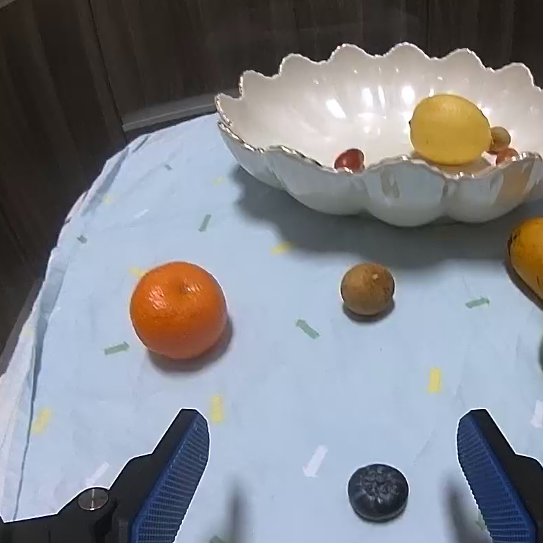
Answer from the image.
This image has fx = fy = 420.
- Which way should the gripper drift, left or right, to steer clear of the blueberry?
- left
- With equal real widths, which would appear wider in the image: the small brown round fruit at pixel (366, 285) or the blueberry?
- the blueberry
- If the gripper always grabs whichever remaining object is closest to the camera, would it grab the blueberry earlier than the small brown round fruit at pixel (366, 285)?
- yes
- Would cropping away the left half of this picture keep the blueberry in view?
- yes
